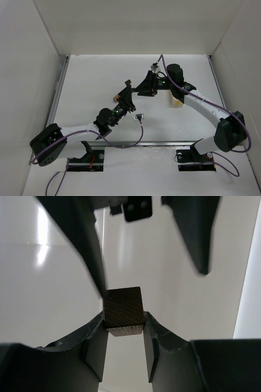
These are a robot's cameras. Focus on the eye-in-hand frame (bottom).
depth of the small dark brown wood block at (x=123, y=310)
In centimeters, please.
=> 11.6
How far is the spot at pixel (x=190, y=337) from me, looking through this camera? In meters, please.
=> 0.636
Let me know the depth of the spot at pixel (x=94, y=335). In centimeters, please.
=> 8.9
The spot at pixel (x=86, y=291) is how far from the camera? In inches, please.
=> 28.3
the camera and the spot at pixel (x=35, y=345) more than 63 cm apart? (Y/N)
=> Y
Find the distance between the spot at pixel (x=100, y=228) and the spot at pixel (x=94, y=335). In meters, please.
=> 0.638
